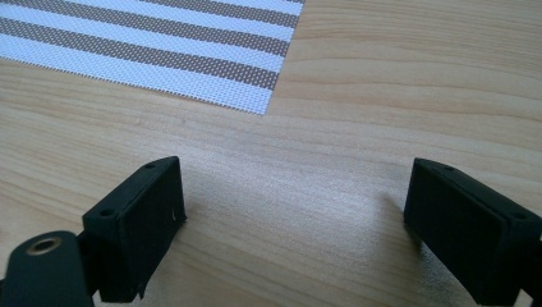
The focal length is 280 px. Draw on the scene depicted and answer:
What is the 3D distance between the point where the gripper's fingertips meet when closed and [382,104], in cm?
5.3

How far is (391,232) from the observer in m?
0.099

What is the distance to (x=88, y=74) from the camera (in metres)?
0.134

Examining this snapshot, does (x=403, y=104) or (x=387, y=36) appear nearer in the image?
(x=403, y=104)

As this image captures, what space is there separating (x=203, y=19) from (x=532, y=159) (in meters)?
0.169

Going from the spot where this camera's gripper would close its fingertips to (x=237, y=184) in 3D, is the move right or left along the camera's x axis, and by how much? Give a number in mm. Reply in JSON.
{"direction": "left", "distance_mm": 22}

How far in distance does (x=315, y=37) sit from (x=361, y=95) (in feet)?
0.142

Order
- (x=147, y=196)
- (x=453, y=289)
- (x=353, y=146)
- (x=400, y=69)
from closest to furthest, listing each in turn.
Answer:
(x=147, y=196) → (x=453, y=289) → (x=353, y=146) → (x=400, y=69)

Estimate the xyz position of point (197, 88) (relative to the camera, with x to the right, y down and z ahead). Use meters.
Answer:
(-0.034, -0.030, 0.130)

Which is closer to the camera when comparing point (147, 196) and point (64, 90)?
point (147, 196)

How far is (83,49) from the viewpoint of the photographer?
0.143 metres

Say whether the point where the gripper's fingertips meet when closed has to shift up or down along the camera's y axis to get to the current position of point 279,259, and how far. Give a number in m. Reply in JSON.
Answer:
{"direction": "down", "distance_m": 0.030}

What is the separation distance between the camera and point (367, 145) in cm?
11.6

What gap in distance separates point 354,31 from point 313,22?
2.3 centimetres

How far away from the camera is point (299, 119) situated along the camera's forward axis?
12.2 centimetres

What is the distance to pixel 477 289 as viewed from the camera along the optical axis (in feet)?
0.208

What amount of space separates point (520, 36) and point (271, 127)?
148 millimetres

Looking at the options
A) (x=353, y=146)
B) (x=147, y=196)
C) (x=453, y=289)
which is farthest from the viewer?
(x=353, y=146)

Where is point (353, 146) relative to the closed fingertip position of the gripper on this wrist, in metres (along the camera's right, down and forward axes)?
(0.026, -0.009, 0.004)

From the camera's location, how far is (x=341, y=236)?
0.099 metres

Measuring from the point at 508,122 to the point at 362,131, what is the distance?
0.218 ft

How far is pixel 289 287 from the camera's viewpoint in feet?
0.297

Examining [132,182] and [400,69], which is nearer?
[132,182]

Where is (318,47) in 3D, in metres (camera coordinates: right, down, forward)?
(0.025, -0.055, 0.144)

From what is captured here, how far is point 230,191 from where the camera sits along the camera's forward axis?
106 millimetres

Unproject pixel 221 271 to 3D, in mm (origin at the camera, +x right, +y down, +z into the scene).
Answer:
(-16, 40, 93)

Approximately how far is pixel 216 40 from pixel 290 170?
8.3 cm
